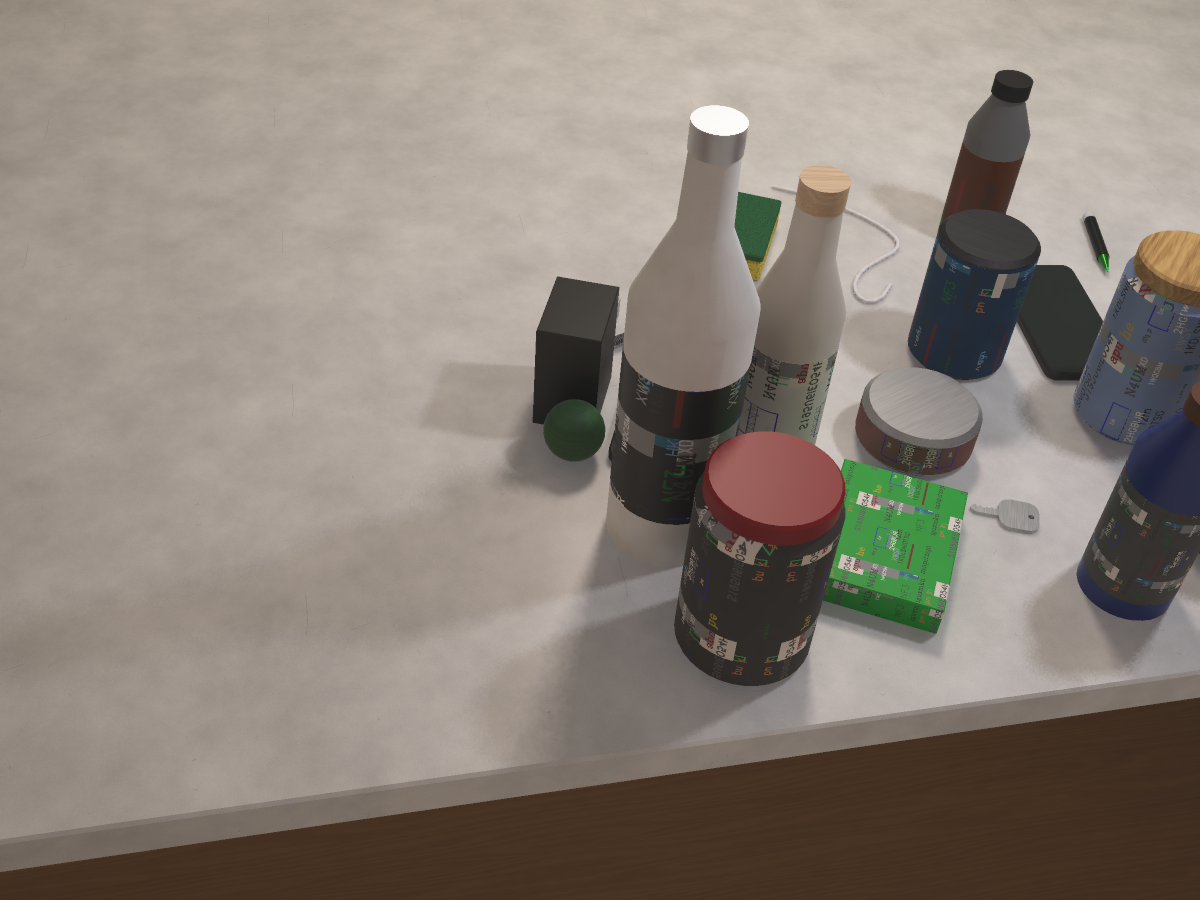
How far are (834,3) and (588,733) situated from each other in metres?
1.012

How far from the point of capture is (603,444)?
0.945 meters

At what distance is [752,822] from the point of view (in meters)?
1.502

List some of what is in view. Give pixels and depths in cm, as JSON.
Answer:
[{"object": "can", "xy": [918, 421], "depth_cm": 93.2}]

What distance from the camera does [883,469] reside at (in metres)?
0.913

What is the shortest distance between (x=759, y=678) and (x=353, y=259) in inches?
19.97

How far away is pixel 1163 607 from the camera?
0.855 metres

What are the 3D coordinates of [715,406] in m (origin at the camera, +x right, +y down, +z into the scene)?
(0.067, -0.025, 0.774)

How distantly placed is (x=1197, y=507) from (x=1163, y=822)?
89.7cm

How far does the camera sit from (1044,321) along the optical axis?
1.071m

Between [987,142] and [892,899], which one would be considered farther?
[892,899]

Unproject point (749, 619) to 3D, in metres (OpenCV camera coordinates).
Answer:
(0.084, 0.095, 0.752)

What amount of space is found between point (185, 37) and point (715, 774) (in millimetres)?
979

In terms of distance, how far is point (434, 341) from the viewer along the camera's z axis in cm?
101.6

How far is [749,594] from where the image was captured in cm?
73.8

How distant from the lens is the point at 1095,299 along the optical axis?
3.646ft

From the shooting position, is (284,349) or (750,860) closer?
(284,349)

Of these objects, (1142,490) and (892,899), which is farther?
(892,899)
